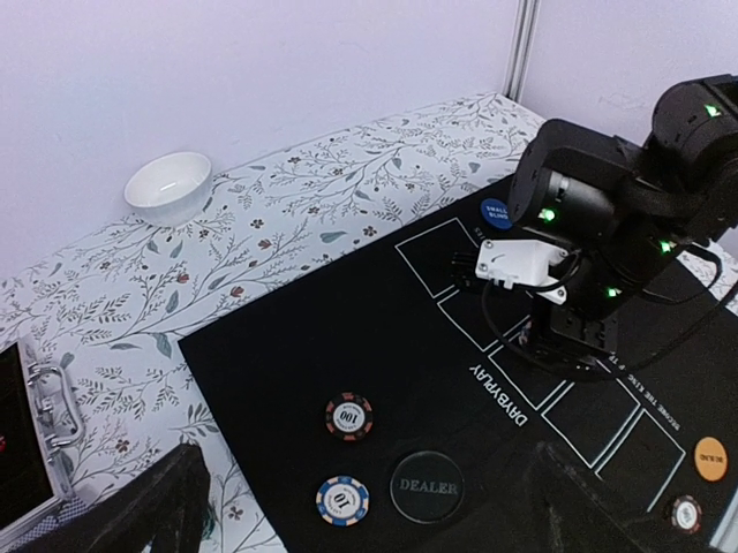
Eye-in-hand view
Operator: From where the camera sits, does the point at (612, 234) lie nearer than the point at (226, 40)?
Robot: yes
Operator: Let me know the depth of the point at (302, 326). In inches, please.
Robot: 14.5
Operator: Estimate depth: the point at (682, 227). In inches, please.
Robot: 6.8
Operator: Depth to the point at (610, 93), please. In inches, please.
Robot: 23.7
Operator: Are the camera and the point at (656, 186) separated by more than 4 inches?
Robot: yes
